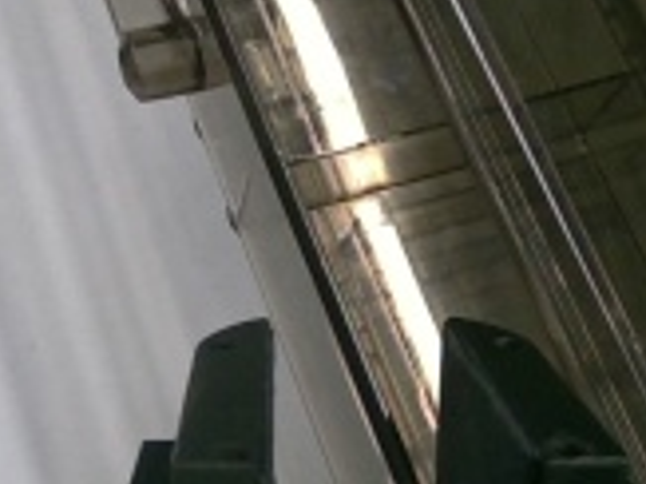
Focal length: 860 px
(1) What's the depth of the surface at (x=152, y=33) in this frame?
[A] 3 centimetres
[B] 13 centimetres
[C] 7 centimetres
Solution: B
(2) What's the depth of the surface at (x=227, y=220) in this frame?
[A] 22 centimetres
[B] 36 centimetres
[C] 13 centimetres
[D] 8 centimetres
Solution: A
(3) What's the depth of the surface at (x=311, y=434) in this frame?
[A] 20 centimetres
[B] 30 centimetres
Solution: A
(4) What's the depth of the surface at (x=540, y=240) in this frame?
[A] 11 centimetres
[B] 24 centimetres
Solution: A
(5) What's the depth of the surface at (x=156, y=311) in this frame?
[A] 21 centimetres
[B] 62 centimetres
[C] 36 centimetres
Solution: A
